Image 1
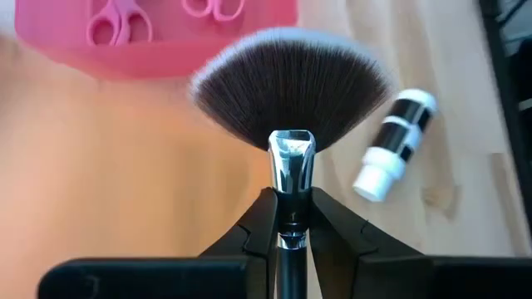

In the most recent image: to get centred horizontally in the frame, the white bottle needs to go left.
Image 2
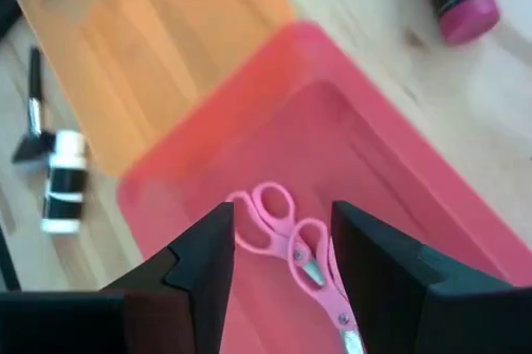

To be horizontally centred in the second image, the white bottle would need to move right.
